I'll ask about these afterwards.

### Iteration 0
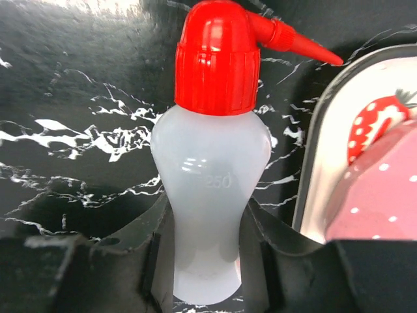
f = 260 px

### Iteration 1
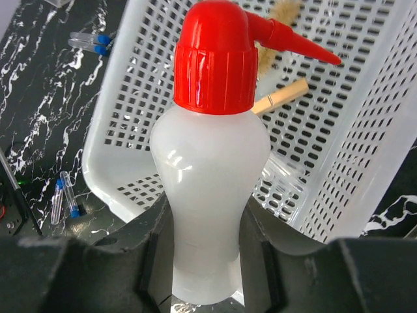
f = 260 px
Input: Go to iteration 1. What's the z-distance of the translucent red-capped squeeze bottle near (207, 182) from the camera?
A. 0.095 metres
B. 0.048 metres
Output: A.
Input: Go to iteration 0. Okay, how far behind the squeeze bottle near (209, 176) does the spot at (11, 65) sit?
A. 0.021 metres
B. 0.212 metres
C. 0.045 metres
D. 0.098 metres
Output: C.
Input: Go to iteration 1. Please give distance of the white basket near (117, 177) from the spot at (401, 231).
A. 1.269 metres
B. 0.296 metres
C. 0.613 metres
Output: B.
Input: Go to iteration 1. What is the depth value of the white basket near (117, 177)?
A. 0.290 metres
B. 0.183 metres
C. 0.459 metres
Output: A.
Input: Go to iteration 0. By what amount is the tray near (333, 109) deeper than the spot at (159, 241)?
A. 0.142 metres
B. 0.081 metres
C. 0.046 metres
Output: B.
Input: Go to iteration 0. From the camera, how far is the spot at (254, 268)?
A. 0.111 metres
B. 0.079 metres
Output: B.
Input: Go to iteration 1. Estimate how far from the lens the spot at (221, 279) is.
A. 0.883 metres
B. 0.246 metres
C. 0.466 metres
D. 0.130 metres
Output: D.
